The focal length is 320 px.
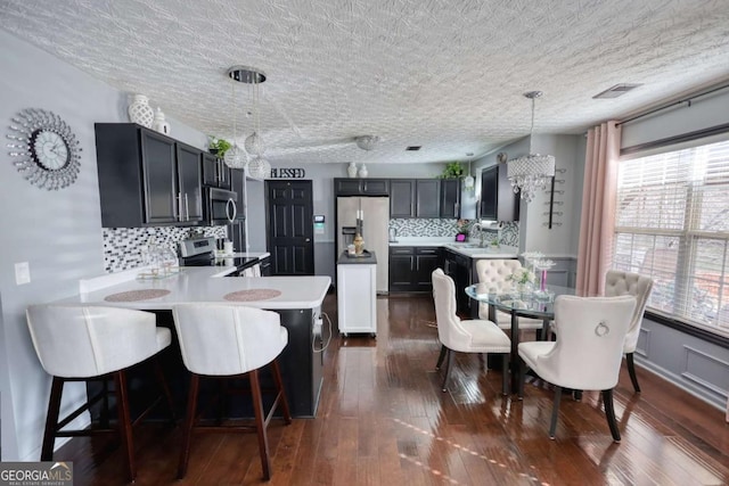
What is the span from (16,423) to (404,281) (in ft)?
15.7

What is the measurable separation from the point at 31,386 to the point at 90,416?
537 mm

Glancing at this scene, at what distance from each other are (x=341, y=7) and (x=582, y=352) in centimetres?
232

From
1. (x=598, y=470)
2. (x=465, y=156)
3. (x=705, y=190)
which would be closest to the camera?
(x=598, y=470)

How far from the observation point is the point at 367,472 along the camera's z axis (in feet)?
5.78

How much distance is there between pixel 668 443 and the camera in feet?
6.46

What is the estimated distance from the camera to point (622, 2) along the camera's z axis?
4.85 ft

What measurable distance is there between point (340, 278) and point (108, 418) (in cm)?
220

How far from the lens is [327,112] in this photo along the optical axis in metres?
3.05

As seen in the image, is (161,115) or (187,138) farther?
(187,138)

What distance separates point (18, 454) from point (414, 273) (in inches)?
192

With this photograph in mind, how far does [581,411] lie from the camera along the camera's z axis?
2311 millimetres

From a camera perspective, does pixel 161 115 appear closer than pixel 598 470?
No

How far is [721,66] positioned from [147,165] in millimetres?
4040

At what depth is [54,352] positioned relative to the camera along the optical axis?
63.8 inches

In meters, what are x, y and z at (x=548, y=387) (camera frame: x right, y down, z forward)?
(1.52, 1.20, 2.63)

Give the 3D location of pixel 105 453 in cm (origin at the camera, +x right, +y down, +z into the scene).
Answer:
(-157, 128, 193)

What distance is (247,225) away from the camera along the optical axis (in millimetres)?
5961

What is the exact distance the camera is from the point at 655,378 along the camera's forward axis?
2.77 m

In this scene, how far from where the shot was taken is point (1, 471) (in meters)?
1.59

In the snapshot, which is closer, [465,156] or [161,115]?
[161,115]

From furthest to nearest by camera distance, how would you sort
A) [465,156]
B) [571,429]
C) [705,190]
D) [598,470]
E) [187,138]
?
1. [465,156]
2. [187,138]
3. [705,190]
4. [571,429]
5. [598,470]

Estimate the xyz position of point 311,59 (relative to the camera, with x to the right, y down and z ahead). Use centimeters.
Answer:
(-33, -116, 201)
